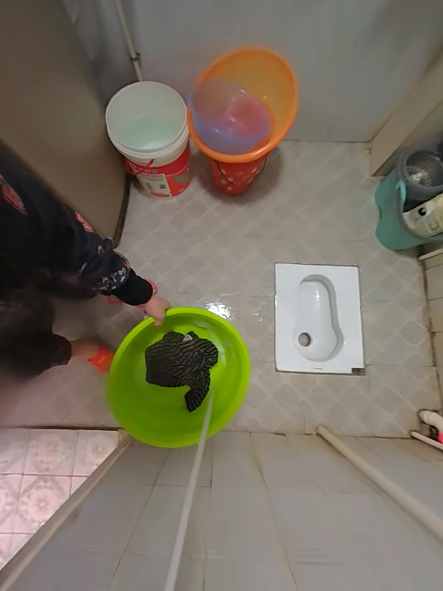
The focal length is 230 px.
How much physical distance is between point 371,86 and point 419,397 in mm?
1474

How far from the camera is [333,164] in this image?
1.28m

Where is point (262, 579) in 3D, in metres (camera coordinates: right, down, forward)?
(0.072, 0.496, 0.398)

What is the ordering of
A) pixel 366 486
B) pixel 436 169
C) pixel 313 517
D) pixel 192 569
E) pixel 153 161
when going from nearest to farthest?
1. pixel 192 569
2. pixel 313 517
3. pixel 366 486
4. pixel 153 161
5. pixel 436 169

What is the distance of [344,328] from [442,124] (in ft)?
3.12

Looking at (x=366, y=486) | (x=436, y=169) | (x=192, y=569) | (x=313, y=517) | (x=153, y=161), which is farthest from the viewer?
(x=436, y=169)

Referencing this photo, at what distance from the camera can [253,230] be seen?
118.4cm

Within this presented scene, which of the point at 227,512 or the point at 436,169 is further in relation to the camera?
the point at 436,169

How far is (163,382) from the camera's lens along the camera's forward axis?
643 millimetres

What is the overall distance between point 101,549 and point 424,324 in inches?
55.77

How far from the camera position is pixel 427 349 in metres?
1.07

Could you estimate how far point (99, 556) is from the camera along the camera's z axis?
42.3 centimetres

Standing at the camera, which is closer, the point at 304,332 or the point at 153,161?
the point at 153,161

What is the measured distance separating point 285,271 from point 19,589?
117.9cm

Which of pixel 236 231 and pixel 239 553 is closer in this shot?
pixel 239 553

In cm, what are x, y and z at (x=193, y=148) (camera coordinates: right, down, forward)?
(-15.4, -80.6, 125.0)

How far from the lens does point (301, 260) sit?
1.15 m

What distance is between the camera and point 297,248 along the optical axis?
1.16 m

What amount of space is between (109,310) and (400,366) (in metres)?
1.40

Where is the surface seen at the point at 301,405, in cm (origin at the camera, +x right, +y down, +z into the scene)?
(35.9, 49.8, 103.0)

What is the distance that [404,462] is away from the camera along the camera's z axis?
865mm

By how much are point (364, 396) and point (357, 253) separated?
0.69m

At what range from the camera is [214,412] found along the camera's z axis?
0.70m
